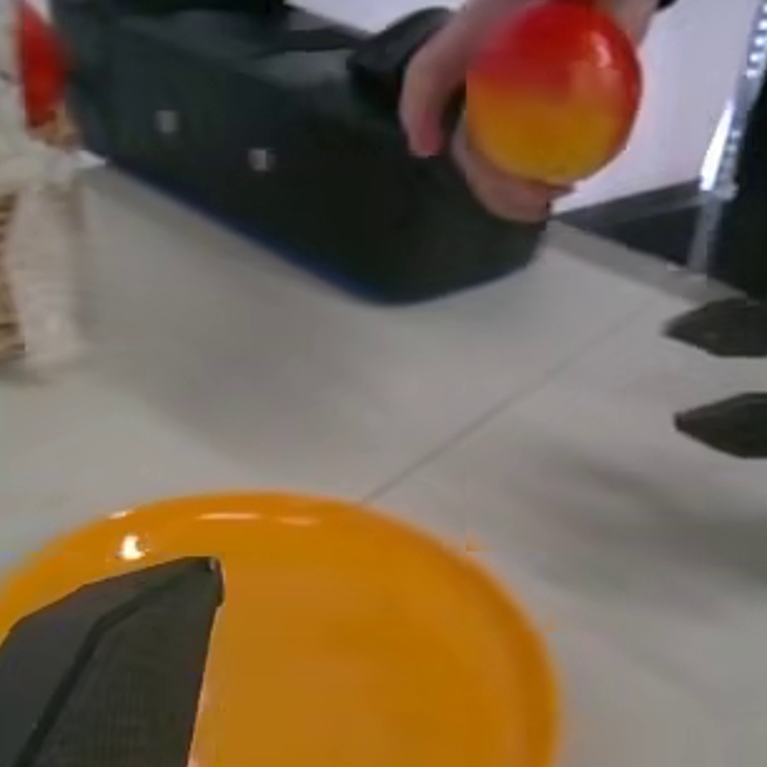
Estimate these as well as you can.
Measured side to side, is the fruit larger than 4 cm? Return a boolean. true
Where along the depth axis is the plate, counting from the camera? about 32.9 cm
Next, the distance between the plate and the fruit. about 25.1 cm
